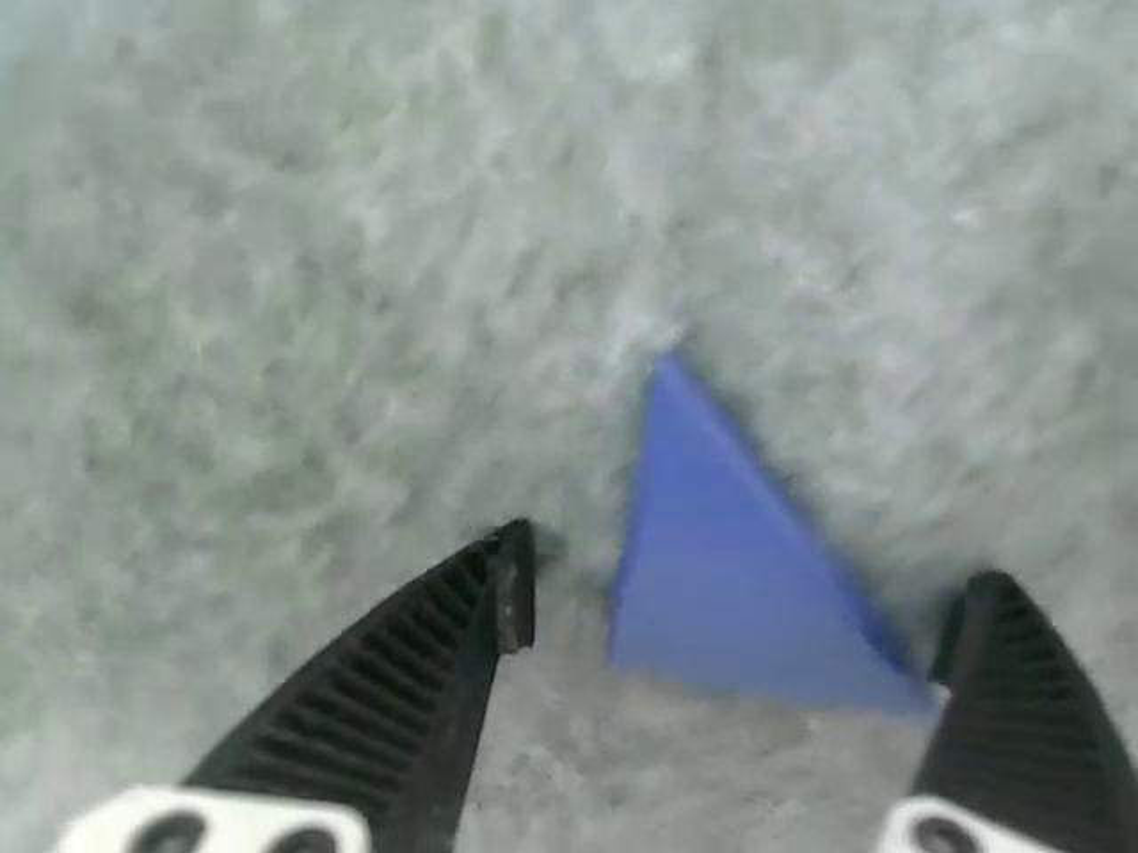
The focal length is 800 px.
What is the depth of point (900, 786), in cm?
13.7
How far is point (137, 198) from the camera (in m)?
0.098
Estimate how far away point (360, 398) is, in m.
0.110
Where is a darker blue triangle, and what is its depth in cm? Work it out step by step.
Position in the image: (737, 603)
Endpoints: (620, 667), (806, 527)
Size in pixels = √((806 − 620)² + (667 − 527)²) = 233 px
Real size ≈ 3.5 cm
Distance = focal length × real size ÷ size in pixels = 800 × 3.5 ÷ 233 = 12.0 cm
